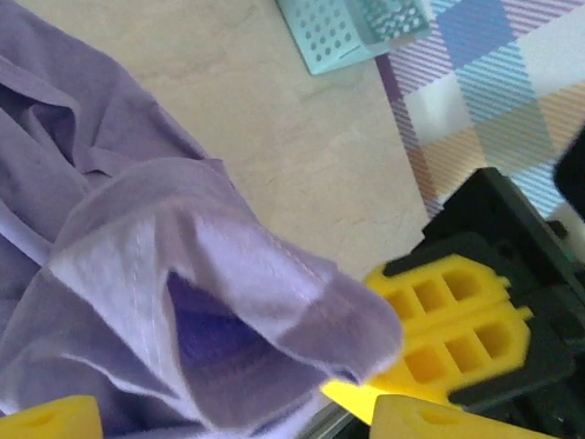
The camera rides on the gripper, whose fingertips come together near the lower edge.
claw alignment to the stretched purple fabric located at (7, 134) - left: 14.4 cm; up: 0.7 cm
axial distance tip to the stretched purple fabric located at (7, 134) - 22.8 cm
